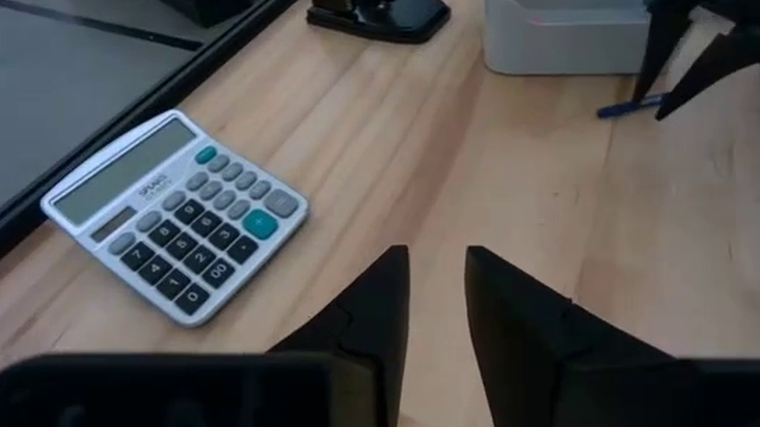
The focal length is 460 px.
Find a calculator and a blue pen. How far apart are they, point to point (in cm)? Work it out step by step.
Calculator: at (182, 216), depth ~ 31.6 cm
Blue pen: at (619, 109), depth ~ 39.7 cm
Offset in the image plane ~ 35.5 cm
Depth offset = 39.7 - 31.6 = 8.1 cm
Total distance = sqrt(offset in the image plane**2 + depth offset**2) = sqrt(35.5**2 + 8.1**2) = 36.4 cm
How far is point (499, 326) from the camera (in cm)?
8.1
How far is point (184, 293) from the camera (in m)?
0.284
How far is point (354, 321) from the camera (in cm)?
6.8
